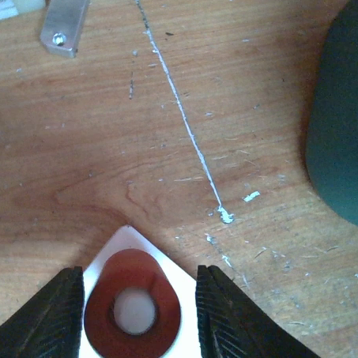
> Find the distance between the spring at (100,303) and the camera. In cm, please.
9.5 centimetres
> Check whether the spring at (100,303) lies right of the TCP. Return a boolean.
False
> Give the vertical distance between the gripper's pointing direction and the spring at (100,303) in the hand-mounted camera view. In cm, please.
Down 0.6 centimetres
